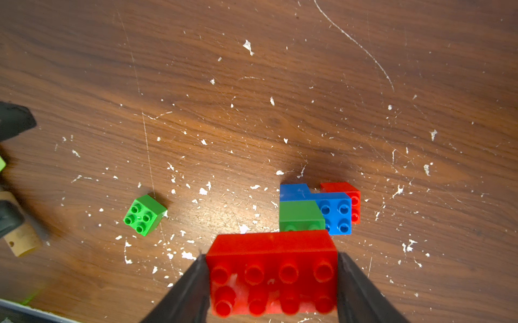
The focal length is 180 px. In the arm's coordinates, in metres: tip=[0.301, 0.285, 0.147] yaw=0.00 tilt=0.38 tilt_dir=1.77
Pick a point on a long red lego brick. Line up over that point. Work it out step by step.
Long red lego brick: pixel (272, 271)
Going straight down, the gripper lands at: (268, 266)
Offset right in the image: about 0.003 m
Offset up in the image: about 0.005 m, ignoring height (the point only appears below the landing spot because of the viewpoint)
Image right, in the arm's axes = (cos(yaw), sin(yaw)) = (cos(0.00), sin(0.00)) = (1.000, 0.000)
Image up, in the arm's axes = (-sin(yaw), cos(yaw)) = (0.000, 1.000)
Move = offset right * image right + offset up * image up = 0.003 * (1.000, 0.000) + 0.005 * (0.000, 1.000) = (0.003, 0.005) m
New position = tip + move = (0.301, 0.285) + (0.003, 0.005) = (0.304, 0.290) m
Distance to move = sqrt(0.003^2 + 0.005^2) = 0.006 m
Lined up before moving (within 0.02 m)? 0.006 < 0.02, so yes
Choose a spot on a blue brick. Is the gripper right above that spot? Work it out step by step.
Blue brick: pixel (333, 203)
Going straight down, the gripper lands at: (268, 266)
Offset right in the image: about 0.051 m
Offset up in the image: about 0.012 m
Image right, in the arm's axes = (cos(yaw), sin(yaw)) = (cos(0.00), sin(0.00)) = (1.000, 0.000)
Image up, in the arm's axes = (-sin(yaw), cos(yaw)) = (0.000, 1.000)
Move = offset right * image right + offset up * image up = 0.051 * (1.000, 0.000) + 0.012 * (0.000, 1.000) = (0.051, 0.012) m
New position = tip + move = (0.301, 0.285) + (0.051, 0.012) = (0.352, 0.297) m
Distance to move = sqrt(0.051^2 + 0.012^2) = 0.052 m
Lined up (within 0.02 m)? 0.052 >= 0.02, so no
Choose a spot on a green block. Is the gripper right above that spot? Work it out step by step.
Green block: pixel (146, 212)
Going straight down, the gripper lands at: (268, 266)
Offset right in the image: about -0.152 m
Offset up in the image: about -0.016 m, ignoring height (the point only appears above the landing spot because of the viewpoint)
Image right, in the arm's axes = (cos(yaw), sin(yaw)) = (cos(0.00), sin(0.00)) = (1.000, 0.000)
Image up, in the arm's axes = (-sin(yaw), cos(yaw)) = (0.000, 1.000)
Move = offset right * image right + offset up * image up = -0.152 * (1.000, 0.000) + (-0.016) * (0.000, 1.000) = (-0.152, -0.016) m
New position = tip + move = (0.301, 0.285) + (-0.152, -0.016) = (0.149, 0.269) m
Distance to move = sqrt((-0.152)^2 + (-0.016)^2) = 0.153 m
Lined up (within 0.02 m)? 0.153 >= 0.02, so no
